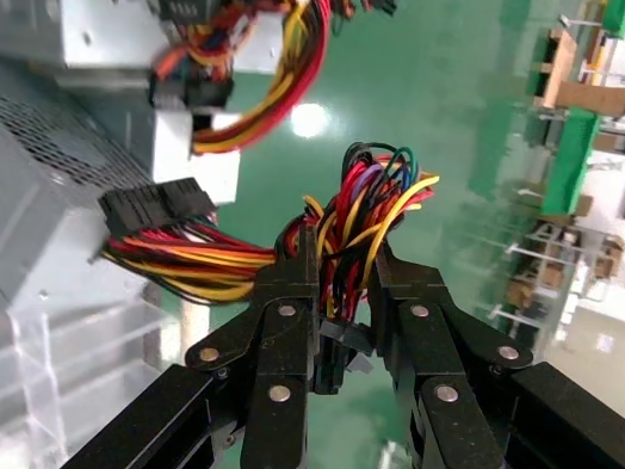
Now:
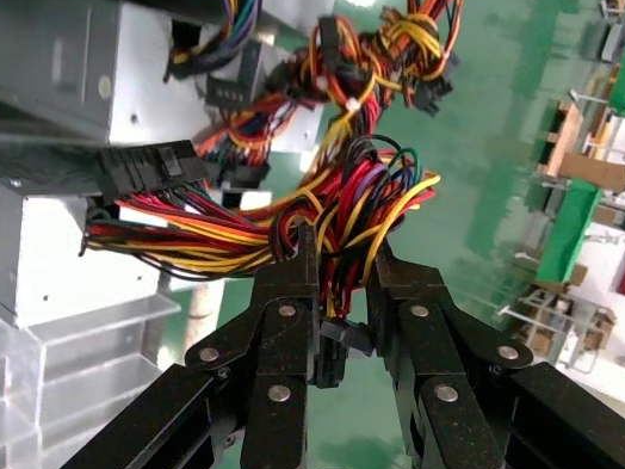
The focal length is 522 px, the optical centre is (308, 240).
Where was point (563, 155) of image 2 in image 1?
[559, 85]
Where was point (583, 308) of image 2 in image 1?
[591, 238]
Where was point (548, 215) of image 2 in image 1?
[549, 148]
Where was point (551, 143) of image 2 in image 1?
[546, 74]
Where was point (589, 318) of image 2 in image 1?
[598, 246]
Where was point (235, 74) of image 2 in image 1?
out of view
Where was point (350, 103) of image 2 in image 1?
out of view
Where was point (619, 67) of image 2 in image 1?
out of view
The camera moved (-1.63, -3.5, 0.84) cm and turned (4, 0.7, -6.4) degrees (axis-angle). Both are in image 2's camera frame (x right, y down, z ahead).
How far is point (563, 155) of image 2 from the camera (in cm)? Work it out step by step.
Match in image 1: (559, 85)
Lens distortion: small
Corrected for the turn = (559, 85) rotated by (-4, -0.7, 6.4) degrees = (561, 152)
Parallax in y = 152 − 155 = -3 px, too small to triangulate
Estimated depth ≈ 504.7 cm
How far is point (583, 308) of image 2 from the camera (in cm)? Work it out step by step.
Match in image 1: (591, 238)
Lens distortion: small
Corrected for the turn = (591, 238) rotated by (-4, -0.7, 6.4) degrees = (580, 305)
Parallax in x = 580 − 583 = -3 px, too small to triangulate
Estimated depth ≈ 581.6 cm
